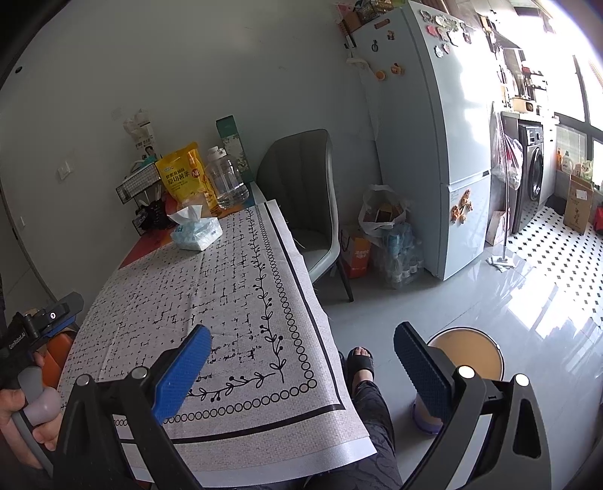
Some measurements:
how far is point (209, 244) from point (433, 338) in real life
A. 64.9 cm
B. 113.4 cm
A
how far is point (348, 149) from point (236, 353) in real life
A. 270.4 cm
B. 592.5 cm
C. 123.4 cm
C
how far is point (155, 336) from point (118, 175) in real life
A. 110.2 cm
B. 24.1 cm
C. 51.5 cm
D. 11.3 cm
A
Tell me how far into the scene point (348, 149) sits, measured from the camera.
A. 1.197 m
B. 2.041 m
A
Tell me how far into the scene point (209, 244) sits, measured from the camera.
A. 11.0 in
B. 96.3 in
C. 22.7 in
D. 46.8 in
C
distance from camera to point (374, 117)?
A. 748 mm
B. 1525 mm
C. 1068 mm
C
